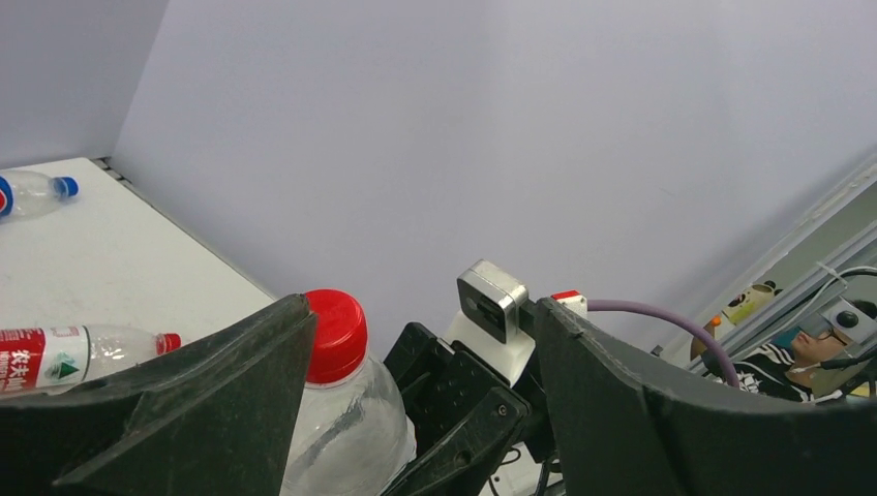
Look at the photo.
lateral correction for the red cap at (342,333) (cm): 2.7 to the left
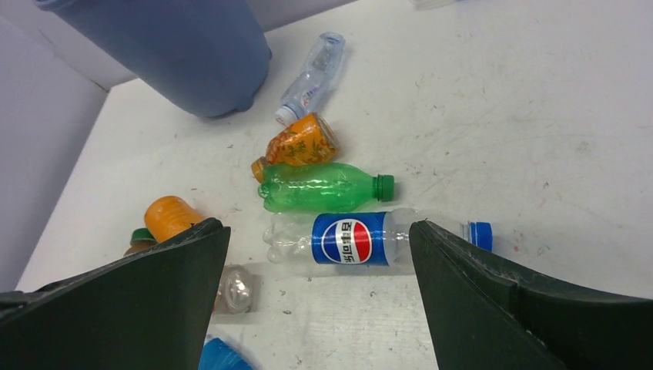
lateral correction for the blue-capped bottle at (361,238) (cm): 4.0 to the right
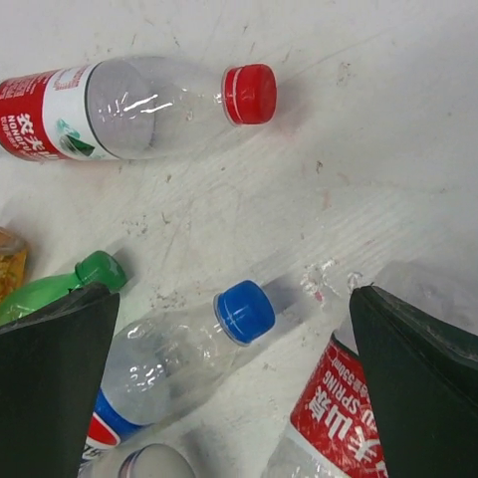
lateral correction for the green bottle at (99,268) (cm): 9.1 to the left
